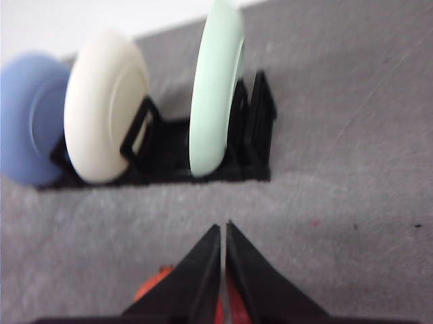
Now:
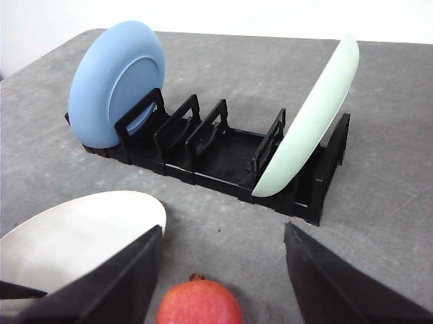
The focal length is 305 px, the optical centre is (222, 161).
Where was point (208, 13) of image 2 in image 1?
[116, 18]
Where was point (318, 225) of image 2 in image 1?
[269, 180]
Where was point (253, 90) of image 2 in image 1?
[180, 78]
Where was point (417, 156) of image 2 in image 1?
[341, 86]
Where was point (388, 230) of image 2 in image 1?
[330, 162]
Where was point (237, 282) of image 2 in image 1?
hidden
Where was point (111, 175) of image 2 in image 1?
[67, 206]
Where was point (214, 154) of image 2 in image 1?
[159, 150]
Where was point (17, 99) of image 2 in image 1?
out of view
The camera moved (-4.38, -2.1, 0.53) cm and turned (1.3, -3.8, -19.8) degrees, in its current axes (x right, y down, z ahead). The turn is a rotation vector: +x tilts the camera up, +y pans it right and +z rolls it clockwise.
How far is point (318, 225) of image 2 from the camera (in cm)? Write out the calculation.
Same point in image 1: (269, 180)
Lens distortion: small
Without the rotation = (269, 180) rotated by (-1.3, 3.8, 19.8) degrees = (279, 206)
Parallax in x = 279 - 318 = -39 px
Pixels from centre = 279 - 222 = 57 px
Depth = (focal length * move right - pixels from centre * move ahead) / parallax = (305 * (-4.38) - 57 * 0.53) / (-39) = (-1335.9 - 30.21) / (-39) = -1366.11 / (-39) = 35.0 cm
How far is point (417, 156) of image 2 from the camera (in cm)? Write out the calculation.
Same point in image 1: (341, 86)
Lens distortion: small
Without the rotation = (341, 86) rotated by (-1.3, 3.8, 19.8) degrees = (382, 140)
Parallax in x = 382 - 417 = -35 px
Pixels from centre = 382 - 222 = 160 px
Depth = (focal length * move right - pixels from centre * move ahead) / parallax = (305 * (-4.38) - 160 * 0.53) / (-35) = (-1335.9 - 84.8) / (-35) = -1420.7 / (-35) = 40.6 cm
